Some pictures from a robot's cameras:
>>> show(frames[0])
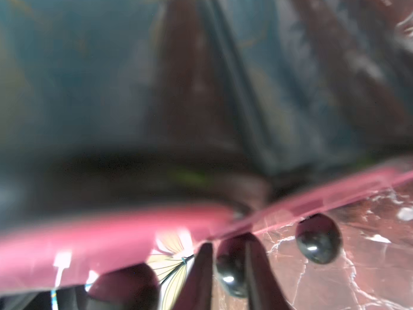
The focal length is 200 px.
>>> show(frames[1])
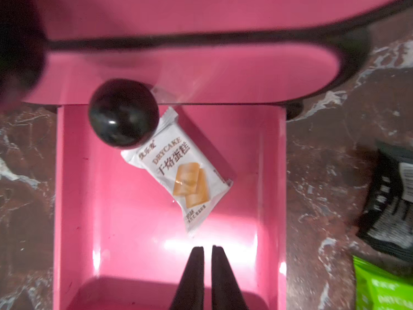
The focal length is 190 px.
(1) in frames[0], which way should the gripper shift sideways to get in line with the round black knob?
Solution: Right.
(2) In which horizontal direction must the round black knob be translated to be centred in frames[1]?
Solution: Right.
